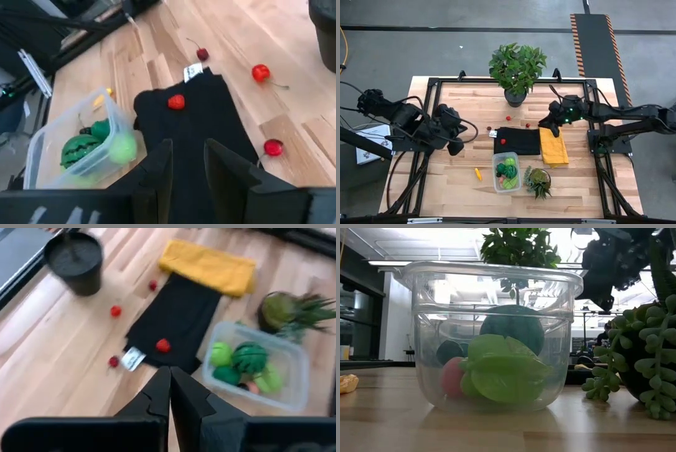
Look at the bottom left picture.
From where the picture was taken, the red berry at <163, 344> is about 421 millimetres away.
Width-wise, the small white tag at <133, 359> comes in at 45 millimetres.
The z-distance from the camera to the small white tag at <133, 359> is 424 millimetres.
